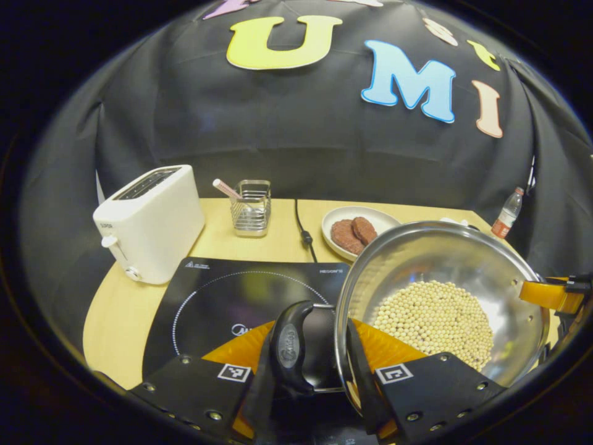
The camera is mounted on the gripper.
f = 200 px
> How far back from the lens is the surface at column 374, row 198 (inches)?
Depth: 25.8 in.
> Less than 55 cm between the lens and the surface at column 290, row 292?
yes
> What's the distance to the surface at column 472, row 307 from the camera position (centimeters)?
About 15.8 cm.
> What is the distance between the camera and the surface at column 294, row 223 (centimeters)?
Roughly 49.8 cm from the viewpoint.
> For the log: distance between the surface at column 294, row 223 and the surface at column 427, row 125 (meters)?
I'd say 0.576 m.
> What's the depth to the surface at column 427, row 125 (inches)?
About 18.9 in from the camera.
